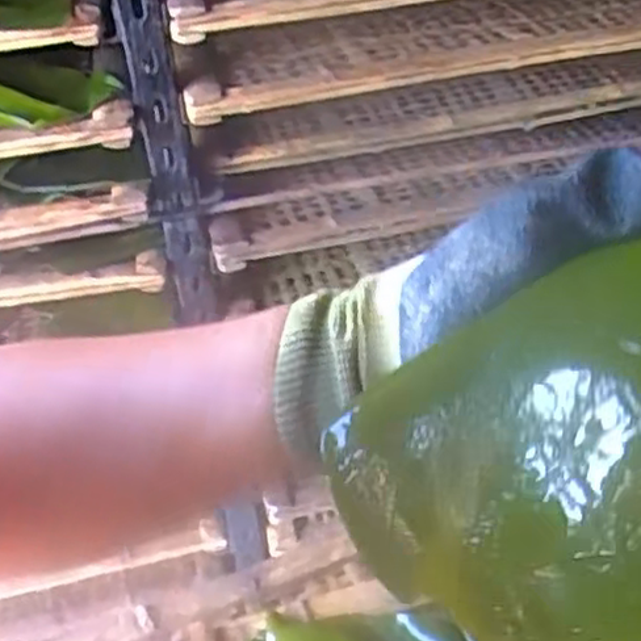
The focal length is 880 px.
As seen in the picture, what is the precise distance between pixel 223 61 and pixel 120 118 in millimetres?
159

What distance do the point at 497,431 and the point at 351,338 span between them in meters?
0.069

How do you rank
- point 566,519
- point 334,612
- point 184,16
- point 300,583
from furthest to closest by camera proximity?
1. point 184,16
2. point 300,583
3. point 334,612
4. point 566,519

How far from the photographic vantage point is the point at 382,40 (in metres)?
0.975

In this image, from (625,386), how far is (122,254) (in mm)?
780

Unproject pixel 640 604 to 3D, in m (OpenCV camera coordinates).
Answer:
(0.092, 0.081, 0.245)

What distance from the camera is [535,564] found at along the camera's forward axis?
0.251 meters

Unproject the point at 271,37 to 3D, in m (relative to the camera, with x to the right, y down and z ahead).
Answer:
(-0.052, -0.304, 0.972)

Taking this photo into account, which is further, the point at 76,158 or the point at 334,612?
the point at 76,158

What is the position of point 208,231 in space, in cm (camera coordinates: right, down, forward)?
(-11.7, -9.2, 94.3)

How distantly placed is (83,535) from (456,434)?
159mm

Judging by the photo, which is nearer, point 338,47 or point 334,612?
point 334,612

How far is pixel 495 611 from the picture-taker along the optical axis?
25.9 centimetres

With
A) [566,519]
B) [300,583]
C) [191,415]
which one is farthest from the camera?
[300,583]

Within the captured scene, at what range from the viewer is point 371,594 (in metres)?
0.641

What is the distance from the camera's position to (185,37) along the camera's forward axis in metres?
0.825

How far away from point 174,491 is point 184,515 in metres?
0.012

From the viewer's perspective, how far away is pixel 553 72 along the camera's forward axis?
98.1 cm

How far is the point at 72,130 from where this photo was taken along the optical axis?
841 mm

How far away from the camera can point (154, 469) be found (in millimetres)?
325

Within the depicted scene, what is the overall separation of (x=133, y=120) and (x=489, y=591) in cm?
70.9

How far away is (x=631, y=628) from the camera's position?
9.82 inches

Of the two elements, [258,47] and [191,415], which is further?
[258,47]
